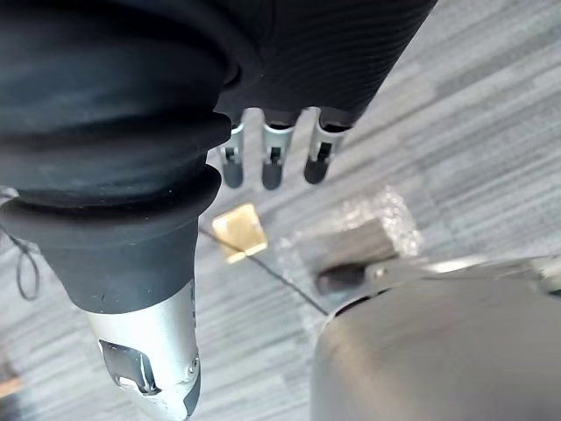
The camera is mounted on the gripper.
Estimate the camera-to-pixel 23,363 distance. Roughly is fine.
84 cm.
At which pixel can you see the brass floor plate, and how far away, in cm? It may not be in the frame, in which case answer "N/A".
238,230, 69 cm
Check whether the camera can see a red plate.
No.
